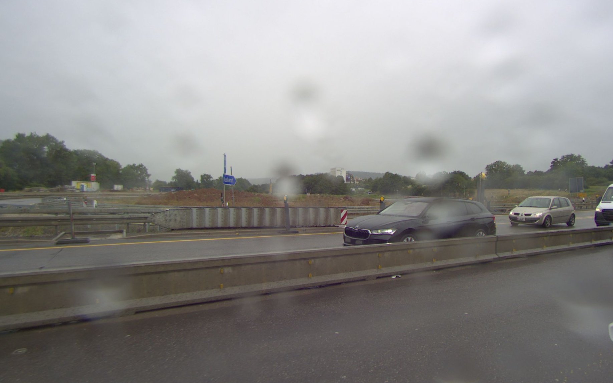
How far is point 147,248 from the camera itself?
8375 millimetres

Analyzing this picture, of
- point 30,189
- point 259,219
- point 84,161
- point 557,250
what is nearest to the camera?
point 557,250

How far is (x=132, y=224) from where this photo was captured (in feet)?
46.7

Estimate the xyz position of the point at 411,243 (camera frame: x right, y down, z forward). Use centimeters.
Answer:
(209, 100, 653)

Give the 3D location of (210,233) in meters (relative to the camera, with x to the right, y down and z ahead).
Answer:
(-3.63, 1.51, 12.35)

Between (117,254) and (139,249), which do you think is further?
(139,249)

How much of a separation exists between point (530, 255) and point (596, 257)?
2.39 metres

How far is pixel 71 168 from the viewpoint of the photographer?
1961 centimetres

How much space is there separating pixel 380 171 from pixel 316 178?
299cm

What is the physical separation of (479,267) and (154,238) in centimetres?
947

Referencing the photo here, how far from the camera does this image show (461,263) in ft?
23.8

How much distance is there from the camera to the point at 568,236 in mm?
9919

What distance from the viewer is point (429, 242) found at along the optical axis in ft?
22.4

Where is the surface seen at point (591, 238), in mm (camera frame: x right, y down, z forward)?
(8248, 1306, 9474)

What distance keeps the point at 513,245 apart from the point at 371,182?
7647mm

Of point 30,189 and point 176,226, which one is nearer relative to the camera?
point 176,226

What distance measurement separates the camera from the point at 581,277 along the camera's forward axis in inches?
371

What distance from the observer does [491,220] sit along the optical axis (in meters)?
8.71

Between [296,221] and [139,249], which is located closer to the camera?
[139,249]

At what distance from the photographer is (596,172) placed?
911cm

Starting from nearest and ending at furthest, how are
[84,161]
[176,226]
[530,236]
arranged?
1. [530,236]
2. [176,226]
3. [84,161]

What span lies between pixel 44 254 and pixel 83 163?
36.2 ft

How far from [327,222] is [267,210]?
3.04 meters
